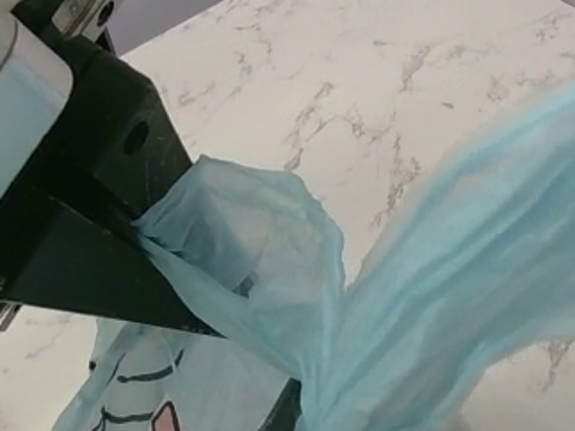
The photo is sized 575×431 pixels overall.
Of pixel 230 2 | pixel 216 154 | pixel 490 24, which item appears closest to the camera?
pixel 216 154

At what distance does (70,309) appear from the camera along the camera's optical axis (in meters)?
0.15

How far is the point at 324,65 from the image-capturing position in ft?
2.19

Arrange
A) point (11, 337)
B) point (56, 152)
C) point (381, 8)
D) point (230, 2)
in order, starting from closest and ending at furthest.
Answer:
point (56, 152) → point (11, 337) → point (381, 8) → point (230, 2)

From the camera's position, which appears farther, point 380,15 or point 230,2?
point 230,2

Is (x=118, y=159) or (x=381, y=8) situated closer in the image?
(x=118, y=159)

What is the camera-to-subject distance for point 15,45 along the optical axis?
0.12 metres

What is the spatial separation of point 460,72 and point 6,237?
0.55 m

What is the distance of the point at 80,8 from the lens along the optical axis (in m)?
0.15

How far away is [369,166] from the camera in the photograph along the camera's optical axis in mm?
572

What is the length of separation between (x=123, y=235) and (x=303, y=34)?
57.3 cm

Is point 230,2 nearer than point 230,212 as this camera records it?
No

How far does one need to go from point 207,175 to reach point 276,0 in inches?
24.32

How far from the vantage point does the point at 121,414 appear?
0.687 feet

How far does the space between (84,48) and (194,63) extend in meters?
0.58

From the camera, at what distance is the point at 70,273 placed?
146 millimetres

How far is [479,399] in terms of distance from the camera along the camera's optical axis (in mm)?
424

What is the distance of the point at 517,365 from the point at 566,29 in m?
0.35

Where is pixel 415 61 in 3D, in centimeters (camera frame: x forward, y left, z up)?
(64.6, -11.8, 13.9)

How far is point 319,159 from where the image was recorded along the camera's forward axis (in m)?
0.59

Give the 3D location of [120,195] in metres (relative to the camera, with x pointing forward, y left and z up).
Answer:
(0.153, 0.036, 0.004)

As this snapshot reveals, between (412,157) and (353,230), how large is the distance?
8.6 cm

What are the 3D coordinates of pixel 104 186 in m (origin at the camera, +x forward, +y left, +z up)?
(0.150, 0.038, 0.006)
